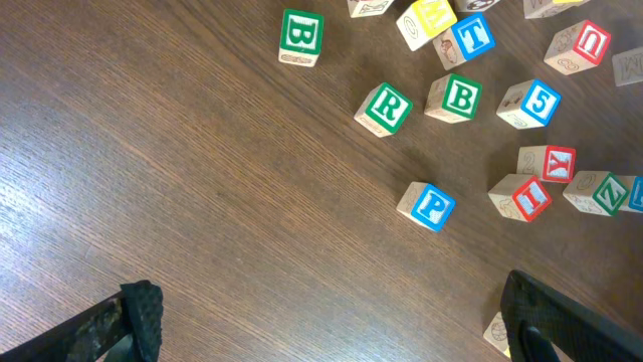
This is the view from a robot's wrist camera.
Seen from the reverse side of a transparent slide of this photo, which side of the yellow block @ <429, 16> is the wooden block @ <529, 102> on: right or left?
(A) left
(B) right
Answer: (A)
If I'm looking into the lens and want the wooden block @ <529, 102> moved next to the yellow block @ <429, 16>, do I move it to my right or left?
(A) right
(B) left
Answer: (A)
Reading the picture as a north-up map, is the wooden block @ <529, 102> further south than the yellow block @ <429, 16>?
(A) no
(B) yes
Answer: (B)
